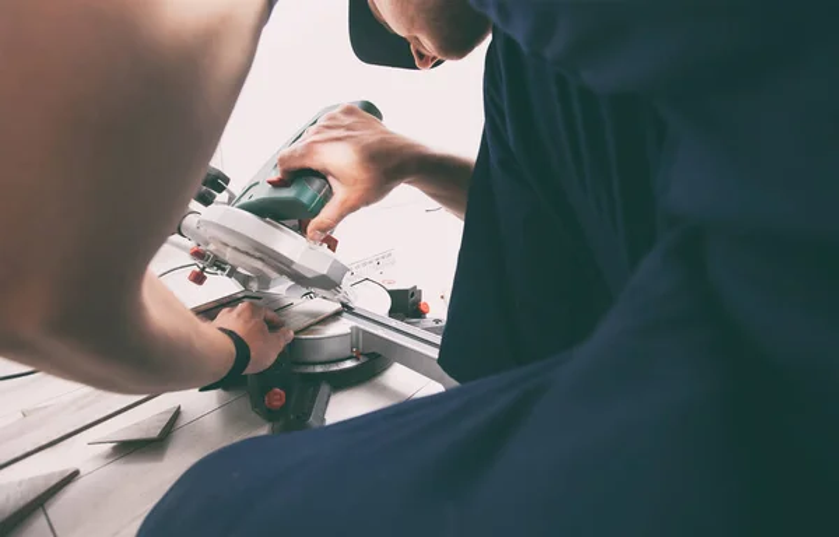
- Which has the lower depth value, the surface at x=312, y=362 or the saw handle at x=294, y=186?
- The saw handle at x=294, y=186.
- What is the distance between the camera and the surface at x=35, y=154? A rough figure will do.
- Approx. 34 centimeters.
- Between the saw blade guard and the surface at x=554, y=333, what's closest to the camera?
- The surface at x=554, y=333.
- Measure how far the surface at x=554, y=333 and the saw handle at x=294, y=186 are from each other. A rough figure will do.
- Approx. 45 centimeters.
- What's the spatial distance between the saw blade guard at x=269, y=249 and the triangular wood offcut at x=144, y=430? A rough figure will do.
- Approx. 35 centimeters.
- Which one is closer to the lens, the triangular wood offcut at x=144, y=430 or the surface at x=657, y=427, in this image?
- The surface at x=657, y=427.
